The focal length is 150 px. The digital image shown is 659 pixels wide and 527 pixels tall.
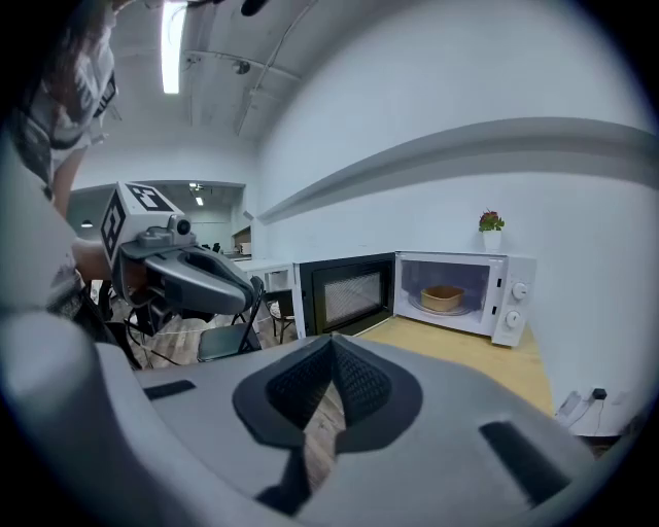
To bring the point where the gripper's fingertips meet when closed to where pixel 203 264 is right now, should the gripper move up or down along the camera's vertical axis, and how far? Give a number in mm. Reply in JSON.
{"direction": "up", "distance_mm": 47}

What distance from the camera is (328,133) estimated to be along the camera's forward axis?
101.9cm

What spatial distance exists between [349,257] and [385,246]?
60.2cm

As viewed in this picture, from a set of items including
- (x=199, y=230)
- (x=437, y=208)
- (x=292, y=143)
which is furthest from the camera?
(x=199, y=230)

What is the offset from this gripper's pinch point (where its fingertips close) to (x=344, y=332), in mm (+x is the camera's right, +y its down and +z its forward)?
(47, 162, 315)

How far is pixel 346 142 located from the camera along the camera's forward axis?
89.3 cm

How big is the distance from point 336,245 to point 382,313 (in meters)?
0.85

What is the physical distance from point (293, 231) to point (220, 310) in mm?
1837

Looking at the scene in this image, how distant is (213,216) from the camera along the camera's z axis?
4066 millimetres

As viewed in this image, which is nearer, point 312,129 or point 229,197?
point 312,129

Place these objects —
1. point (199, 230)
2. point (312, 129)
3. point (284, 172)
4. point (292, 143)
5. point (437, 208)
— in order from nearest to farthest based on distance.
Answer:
point (437, 208)
point (312, 129)
point (292, 143)
point (284, 172)
point (199, 230)

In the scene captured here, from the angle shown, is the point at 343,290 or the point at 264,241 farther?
the point at 264,241

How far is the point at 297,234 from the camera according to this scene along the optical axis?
1816 mm

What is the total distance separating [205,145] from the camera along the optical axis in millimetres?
2041

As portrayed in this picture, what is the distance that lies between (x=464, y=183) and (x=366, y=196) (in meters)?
0.60

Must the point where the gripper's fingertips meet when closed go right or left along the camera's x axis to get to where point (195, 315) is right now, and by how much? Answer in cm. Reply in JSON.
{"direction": "left", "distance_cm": 14.3}

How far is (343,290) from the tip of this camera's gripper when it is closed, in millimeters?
318

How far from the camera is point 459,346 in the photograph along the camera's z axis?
335 millimetres

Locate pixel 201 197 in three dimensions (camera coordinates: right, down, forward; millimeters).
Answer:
(-3949, -1880, 3771)

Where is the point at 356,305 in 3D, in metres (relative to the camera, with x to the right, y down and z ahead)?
(0.079, 0.141, 0.456)

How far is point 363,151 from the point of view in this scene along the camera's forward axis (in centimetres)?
79.4

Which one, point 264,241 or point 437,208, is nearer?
point 437,208

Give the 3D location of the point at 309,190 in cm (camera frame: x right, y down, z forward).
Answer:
(-19.9, -63.9, 139.4)

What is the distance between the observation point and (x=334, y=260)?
1.243ft

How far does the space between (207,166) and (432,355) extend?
364.1 cm

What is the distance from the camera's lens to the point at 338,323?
421mm

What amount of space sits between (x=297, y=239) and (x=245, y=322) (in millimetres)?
1076
